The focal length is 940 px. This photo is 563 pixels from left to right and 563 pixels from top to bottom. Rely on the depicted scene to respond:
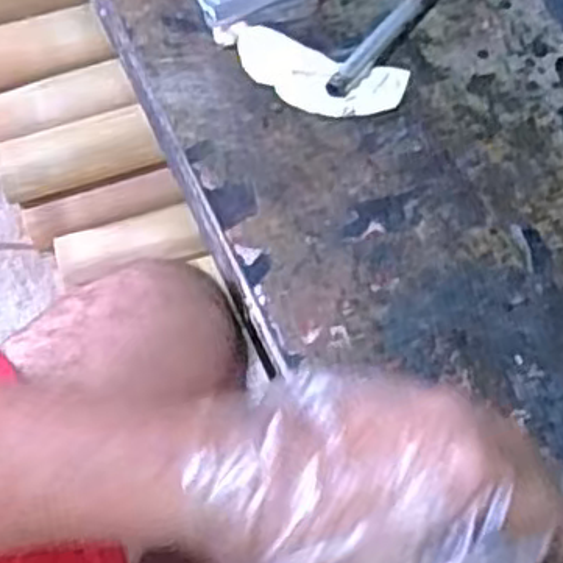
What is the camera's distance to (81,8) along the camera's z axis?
112.9 cm

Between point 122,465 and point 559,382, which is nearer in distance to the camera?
point 122,465

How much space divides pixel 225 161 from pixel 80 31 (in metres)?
0.666

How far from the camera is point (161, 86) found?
561 mm

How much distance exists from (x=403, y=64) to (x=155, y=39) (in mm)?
153

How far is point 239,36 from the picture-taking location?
1.849ft

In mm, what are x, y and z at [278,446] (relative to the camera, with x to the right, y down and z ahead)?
(-1, 58, 334)

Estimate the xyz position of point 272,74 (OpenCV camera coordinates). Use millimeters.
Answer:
(-5, -123, 553)

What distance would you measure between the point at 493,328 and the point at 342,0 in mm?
234

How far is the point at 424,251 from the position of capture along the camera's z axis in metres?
0.505

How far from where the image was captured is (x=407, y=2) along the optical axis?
1.896ft

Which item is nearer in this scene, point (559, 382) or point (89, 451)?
point (89, 451)

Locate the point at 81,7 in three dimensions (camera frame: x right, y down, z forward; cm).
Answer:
(-24.1, -33.2, 112.9)

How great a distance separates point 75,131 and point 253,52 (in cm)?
51.0

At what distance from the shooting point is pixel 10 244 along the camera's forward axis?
1.124 metres

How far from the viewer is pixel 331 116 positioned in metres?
0.546

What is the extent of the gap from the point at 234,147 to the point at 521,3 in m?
0.208

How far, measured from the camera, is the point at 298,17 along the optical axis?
57.6cm

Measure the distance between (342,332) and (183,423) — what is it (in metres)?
0.162

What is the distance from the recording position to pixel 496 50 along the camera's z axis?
0.567 m
